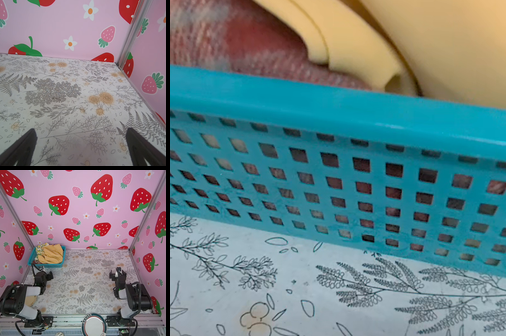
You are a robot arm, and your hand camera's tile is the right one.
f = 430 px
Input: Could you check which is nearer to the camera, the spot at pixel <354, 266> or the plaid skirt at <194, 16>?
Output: plaid skirt at <194, 16>
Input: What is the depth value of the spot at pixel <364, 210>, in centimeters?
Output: 15.9
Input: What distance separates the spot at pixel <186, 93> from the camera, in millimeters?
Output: 121
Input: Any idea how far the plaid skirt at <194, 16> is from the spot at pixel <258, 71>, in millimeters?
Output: 23
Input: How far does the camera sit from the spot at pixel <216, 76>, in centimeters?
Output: 12.3
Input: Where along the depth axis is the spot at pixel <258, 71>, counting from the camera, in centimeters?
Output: 12.8
